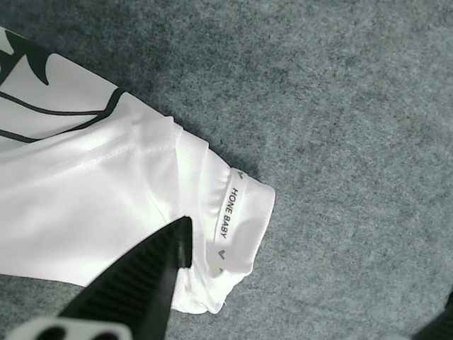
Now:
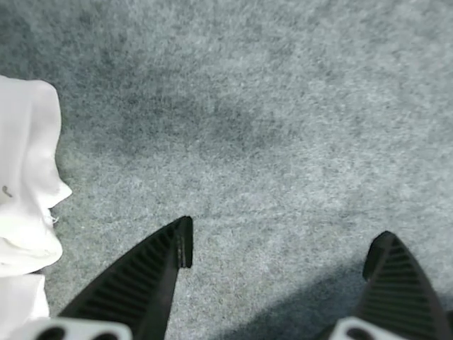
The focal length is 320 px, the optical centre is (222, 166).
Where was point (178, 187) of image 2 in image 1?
[307, 279]
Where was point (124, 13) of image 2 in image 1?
[325, 157]
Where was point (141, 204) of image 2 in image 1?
[276, 282]
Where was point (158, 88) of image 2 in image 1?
[325, 209]
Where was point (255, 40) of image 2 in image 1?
[395, 201]
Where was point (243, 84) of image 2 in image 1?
[376, 225]
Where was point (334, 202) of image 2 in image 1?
[400, 323]
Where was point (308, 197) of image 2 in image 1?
[386, 314]
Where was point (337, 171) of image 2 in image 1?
[410, 302]
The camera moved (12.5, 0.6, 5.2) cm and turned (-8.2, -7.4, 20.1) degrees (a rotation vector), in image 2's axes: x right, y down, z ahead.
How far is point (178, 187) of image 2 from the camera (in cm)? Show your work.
In image 1: (307, 279)
Lens distortion: small
Without the rotation = (307, 279) rotated by (8.2, 7.4, -20.1) degrees = (376, 191)
Shift in x = 376 - 178 = 198 px
Pixels from centre = 376 - 222 = 154 px
Depth = (focal length · move right - pixels from centre · move ahead) / shift = (320 · 12.5 - 154 · 5.2) / 198 = (4000 - 800.8) / 198 = 3199.2 / 198 = 16.2 cm
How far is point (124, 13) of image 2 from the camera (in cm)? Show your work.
In image 1: (325, 157)
Lens distortion: small
Without the rotation = (325, 157) rotated by (8.2, 7.4, -20.1) degrees = (356, 65)
Shift in x = 356 - 124 = 232 px
Pixels from centre = 356 - 222 = 134 px
Depth = (focal length · move right - pixels from centre · move ahead) / shift = (320 · 12.5 - 134 · 5.2) / 232 = (4000 - 696.8) / 232 = 3303.2 / 232 = 14.2 cm
